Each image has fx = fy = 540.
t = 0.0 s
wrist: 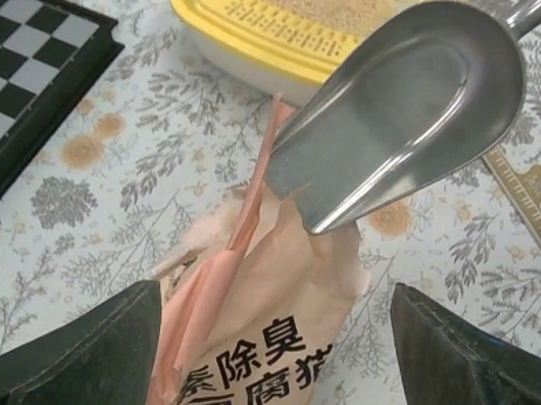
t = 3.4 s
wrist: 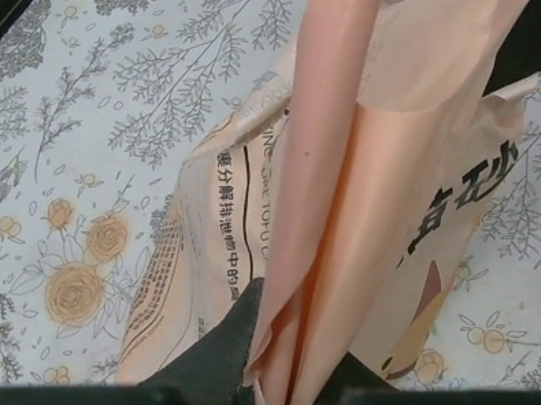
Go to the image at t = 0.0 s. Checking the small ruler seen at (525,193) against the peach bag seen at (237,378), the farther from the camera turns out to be the small ruler.
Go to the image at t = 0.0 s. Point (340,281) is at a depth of twenty-nine centimetres.
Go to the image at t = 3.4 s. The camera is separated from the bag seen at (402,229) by seven centimetres.
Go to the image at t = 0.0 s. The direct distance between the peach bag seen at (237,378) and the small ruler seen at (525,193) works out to forty centimetres.
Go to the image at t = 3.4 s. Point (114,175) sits thirty-six centimetres from the camera.
